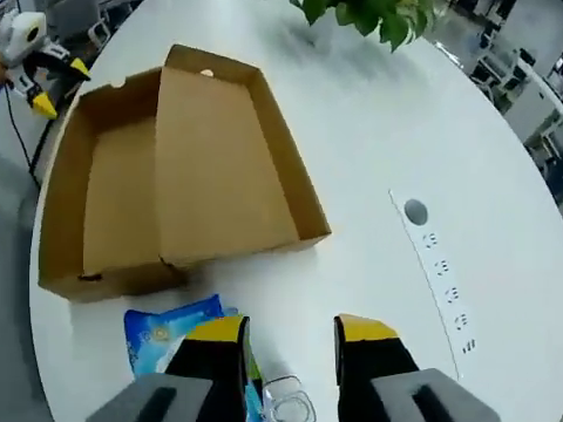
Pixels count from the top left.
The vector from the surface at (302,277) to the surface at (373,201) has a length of 5.6 inches.
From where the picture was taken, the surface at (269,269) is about 10.5 inches away.
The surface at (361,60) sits 19.7 inches from the camera.
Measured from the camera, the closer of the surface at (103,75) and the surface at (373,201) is the surface at (373,201).
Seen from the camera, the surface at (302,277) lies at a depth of 10.4 inches.
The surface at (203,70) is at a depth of 13.0 inches.
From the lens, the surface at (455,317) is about 9.7 inches away.
